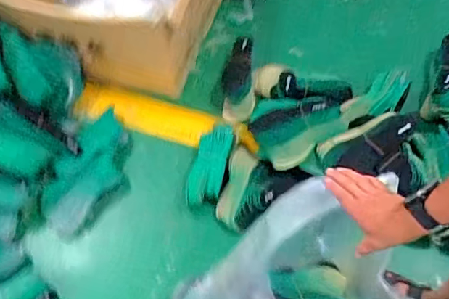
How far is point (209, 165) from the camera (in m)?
1.38
